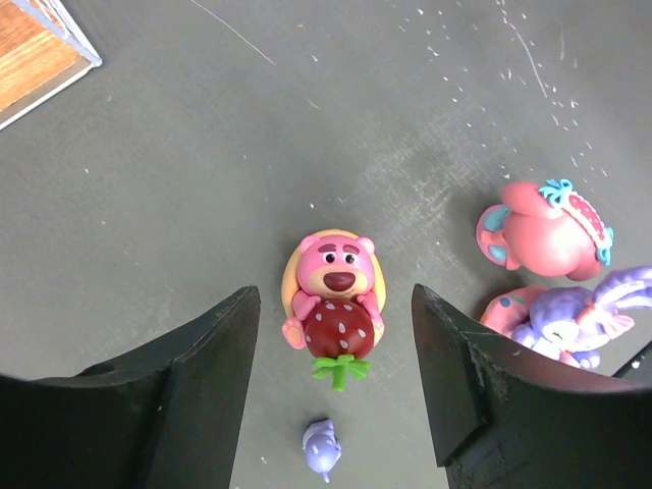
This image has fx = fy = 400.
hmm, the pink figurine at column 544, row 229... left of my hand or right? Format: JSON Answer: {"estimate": "right"}
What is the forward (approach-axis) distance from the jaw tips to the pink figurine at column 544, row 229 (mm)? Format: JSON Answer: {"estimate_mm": 38}
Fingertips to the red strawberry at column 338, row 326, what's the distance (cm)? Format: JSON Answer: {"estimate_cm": 2.2}
